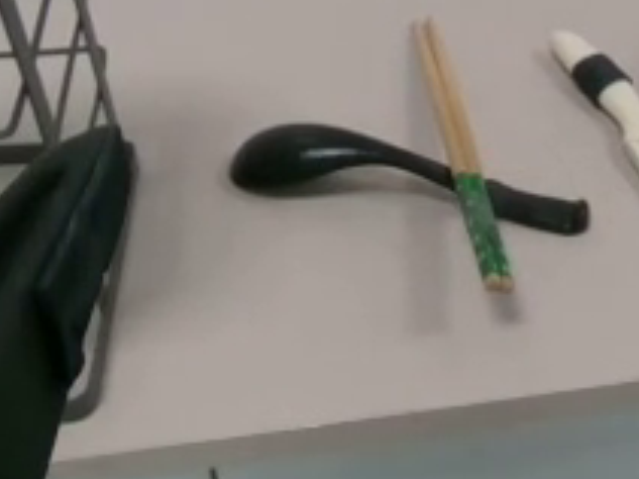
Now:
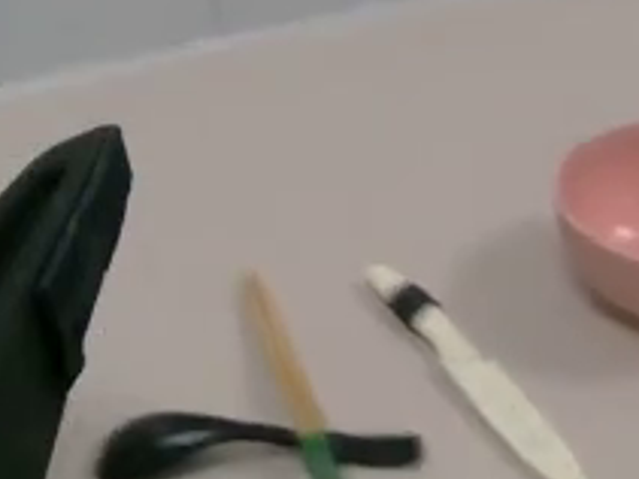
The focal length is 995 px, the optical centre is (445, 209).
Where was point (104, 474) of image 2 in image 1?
[239, 177]
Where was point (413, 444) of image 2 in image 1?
[581, 212]
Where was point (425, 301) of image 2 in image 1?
[616, 76]
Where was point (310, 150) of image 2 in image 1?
out of view
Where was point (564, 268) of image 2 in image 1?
out of view
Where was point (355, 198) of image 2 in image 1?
out of view
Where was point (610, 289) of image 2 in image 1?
out of view
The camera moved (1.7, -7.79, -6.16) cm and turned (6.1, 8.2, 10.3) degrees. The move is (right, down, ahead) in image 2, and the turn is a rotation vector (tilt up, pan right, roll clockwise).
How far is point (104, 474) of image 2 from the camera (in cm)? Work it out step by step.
Same point in image 1: (239, 177)
Lens distortion: small
Without the rotation = (239, 177) rotated by (-6.1, -8.2, -10.3) degrees = (91, 336)
Parallax in y = 336 - 474 = -138 px
Pixels from centre = 336 - 209 = 127 px
Depth = (focal length × move down - pixels from centre × move ahead) / parallax = (995 × (-7.79) - 127 × (-6.16)) / (-138) = (-7751.05 - (-782.32)) / (-138) = -6968.73 / (-138) = 50.5 cm
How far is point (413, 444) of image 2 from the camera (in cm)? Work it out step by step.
Same point in image 1: (581, 212)
Lens distortion: small
Without the rotation = (581, 212) rotated by (-6.1, -8.2, -10.3) degrees = (447, 306)
Parallax in y = 306 - 444 = -138 px
Pixels from centre = 306 - 209 = 97 px
Depth = (focal length × move down - pixels from centre × move ahead) / parallax = (995 × (-7.79) - 97 × (-6.16)) / (-138) = (-7751.05 - (-597.52)) / (-138) = -7153.53 / (-138) = 51.8 cm
